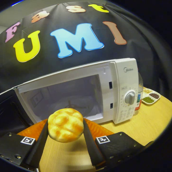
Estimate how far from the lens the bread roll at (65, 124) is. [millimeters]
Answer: 101 millimeters
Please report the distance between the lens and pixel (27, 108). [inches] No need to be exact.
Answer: 8 inches
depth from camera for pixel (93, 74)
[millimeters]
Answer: 197 millimeters
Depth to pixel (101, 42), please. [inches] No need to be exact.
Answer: 19 inches
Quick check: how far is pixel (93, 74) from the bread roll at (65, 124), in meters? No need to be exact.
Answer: 0.15 meters
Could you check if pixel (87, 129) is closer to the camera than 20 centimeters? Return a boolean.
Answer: true
